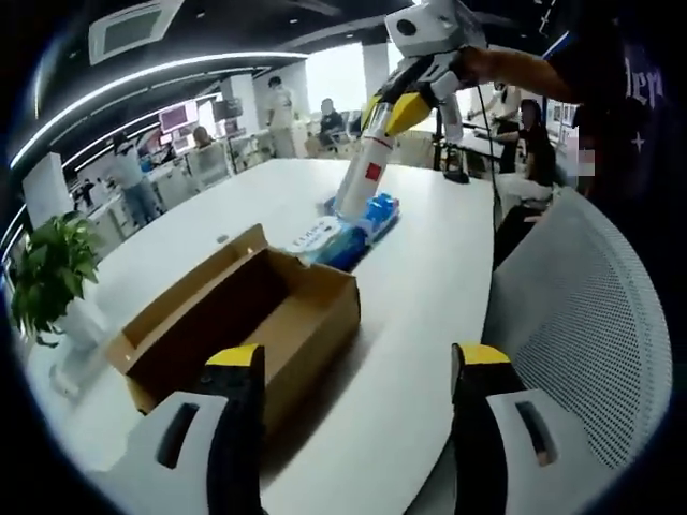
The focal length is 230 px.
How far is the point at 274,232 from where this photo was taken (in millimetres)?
527

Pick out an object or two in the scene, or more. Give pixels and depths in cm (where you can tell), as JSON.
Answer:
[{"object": "white table", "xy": [429, 300], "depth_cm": 33.1}, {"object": "open cardboard shoe box", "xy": [252, 322], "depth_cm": 30.9}, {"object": "grey mesh chair", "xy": [580, 322]}]

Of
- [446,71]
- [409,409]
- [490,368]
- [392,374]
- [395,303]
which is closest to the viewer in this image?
[490,368]

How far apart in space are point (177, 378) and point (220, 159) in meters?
2.851

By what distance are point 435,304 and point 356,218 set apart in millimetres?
198

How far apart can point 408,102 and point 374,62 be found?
5.628 meters

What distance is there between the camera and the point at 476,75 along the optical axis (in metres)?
0.192

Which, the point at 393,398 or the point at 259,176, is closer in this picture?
the point at 393,398

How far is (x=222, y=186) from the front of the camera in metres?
0.924

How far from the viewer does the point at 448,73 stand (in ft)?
0.510

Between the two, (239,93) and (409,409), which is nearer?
(409,409)

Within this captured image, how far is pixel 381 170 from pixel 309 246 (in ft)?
0.638

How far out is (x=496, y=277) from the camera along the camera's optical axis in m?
0.354

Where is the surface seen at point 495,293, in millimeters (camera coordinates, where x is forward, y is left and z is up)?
(335, -246, -77)

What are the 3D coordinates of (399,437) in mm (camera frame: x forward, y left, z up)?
(177, -49, -200)

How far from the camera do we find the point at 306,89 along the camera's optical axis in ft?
15.730

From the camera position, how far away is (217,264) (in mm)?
392

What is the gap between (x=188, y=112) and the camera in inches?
84.27
